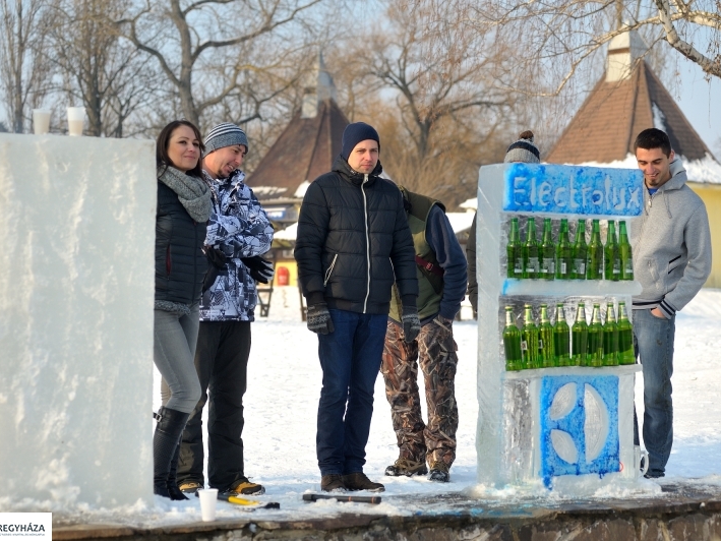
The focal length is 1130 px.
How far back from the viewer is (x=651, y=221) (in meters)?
6.79

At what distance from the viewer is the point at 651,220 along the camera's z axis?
6.79 m

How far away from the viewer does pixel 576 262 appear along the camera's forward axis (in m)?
6.05

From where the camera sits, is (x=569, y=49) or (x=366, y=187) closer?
(x=366, y=187)

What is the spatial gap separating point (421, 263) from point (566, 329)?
1318mm

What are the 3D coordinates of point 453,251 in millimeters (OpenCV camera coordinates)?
(579, -118, 7045)

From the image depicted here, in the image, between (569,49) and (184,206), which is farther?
(569,49)

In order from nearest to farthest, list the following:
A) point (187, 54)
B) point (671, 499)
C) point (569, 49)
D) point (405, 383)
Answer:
point (671, 499), point (405, 383), point (569, 49), point (187, 54)

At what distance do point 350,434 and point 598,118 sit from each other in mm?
28630

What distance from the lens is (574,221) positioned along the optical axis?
6113 millimetres

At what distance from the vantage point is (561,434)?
6003 mm

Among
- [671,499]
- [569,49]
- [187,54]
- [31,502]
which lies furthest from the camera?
[187,54]

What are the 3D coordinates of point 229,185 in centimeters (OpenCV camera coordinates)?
(-72, -47, 622)

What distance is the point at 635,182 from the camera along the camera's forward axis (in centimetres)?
625

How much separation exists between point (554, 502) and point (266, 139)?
38561mm

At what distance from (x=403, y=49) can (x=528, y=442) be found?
37.0 metres

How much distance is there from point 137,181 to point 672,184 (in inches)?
133

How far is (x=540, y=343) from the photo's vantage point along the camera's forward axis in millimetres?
5995

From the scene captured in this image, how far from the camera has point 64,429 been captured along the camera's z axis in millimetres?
4859

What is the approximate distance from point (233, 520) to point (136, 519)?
413 mm

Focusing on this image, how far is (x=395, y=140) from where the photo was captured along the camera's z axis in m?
42.7

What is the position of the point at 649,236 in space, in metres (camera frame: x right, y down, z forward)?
(1.74, -0.20, 6.78)

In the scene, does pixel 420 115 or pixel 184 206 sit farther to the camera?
pixel 420 115
